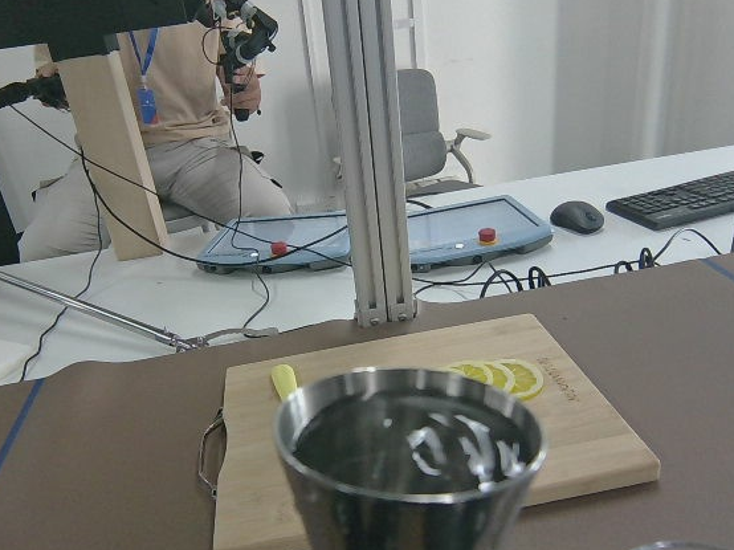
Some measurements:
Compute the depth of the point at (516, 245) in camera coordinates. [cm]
106 cm.
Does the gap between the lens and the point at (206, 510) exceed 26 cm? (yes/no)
Yes.
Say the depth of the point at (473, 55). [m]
2.56 m.
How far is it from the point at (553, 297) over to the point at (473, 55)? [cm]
207 cm.
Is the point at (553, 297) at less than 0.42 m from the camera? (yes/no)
No.
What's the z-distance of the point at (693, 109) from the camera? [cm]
232 cm.
